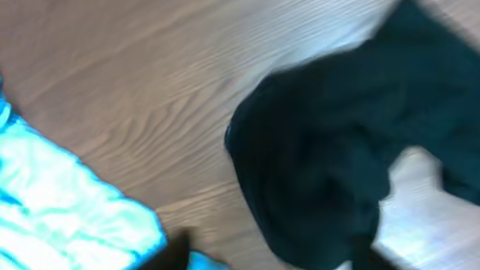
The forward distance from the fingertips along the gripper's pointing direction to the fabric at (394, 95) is 23 centimetres.
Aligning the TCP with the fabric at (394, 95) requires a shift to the right.
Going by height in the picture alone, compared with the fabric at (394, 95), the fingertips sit lower.
